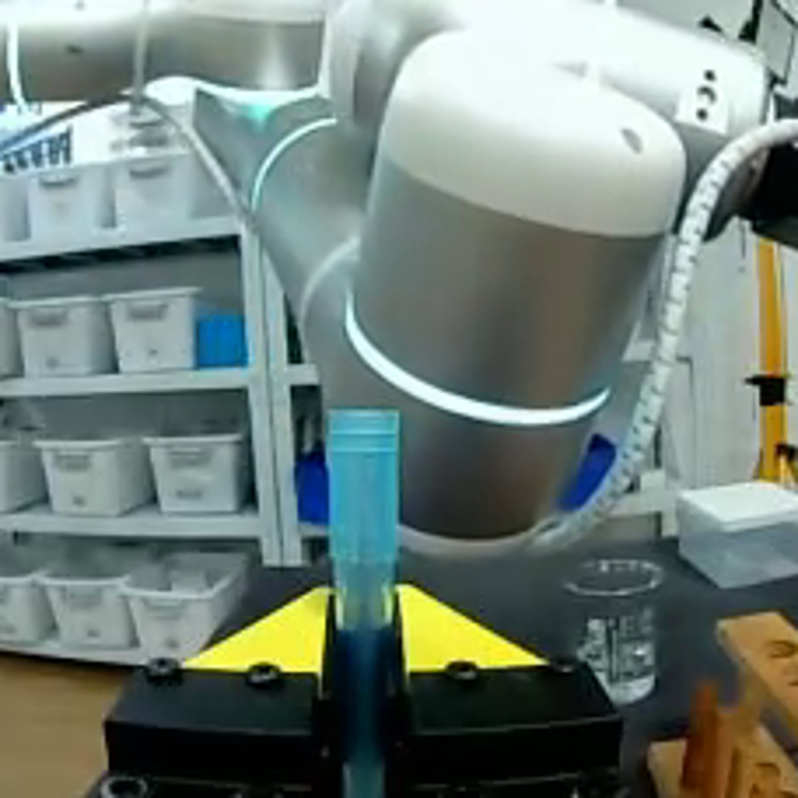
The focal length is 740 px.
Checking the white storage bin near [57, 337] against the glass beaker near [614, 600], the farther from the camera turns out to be the white storage bin.
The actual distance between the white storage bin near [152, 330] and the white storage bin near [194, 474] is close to 0.43 m.
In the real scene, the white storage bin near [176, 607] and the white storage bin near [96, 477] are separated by 0.45 m, point to point.
